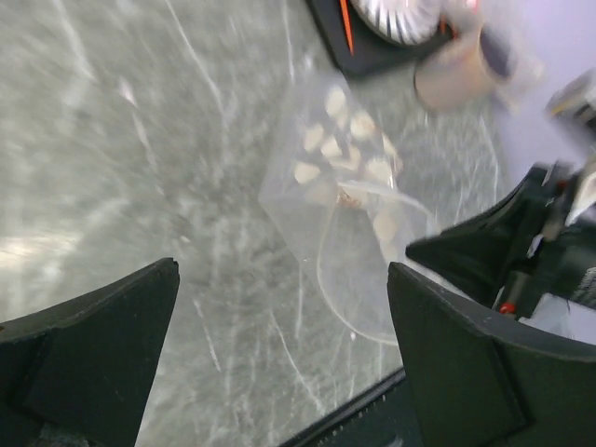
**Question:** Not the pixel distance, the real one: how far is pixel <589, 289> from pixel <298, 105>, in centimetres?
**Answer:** 35.8cm.

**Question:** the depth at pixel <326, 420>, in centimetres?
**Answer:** 44.0cm.

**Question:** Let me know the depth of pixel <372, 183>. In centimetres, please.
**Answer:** 50.7cm.

